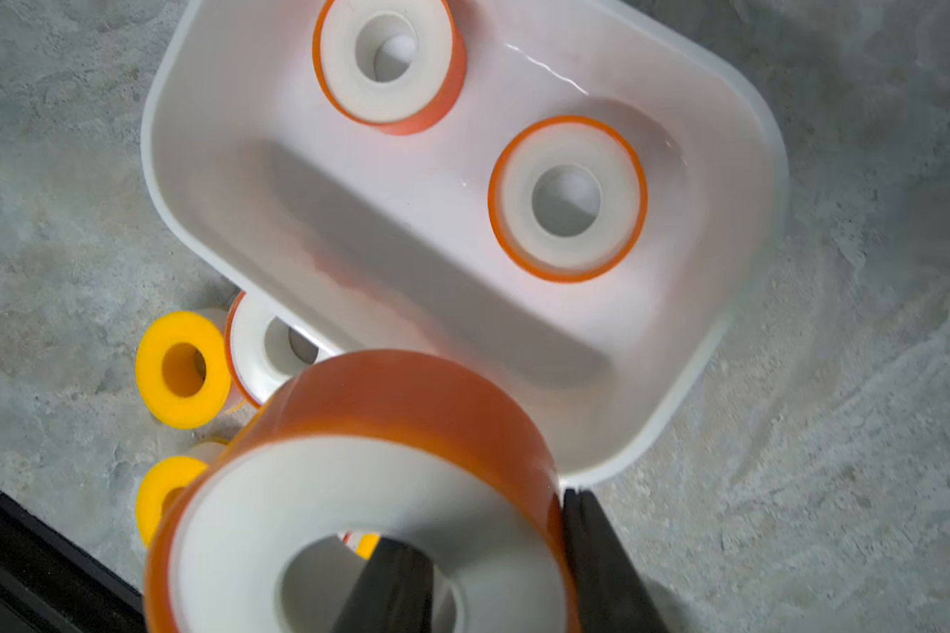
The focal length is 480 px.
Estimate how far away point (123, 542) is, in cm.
28.4
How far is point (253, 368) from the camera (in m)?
0.244
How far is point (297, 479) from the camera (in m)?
0.072
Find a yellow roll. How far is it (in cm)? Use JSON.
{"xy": [183, 373], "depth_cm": 25.8}
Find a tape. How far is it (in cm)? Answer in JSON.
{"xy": [419, 458], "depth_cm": 7.0}
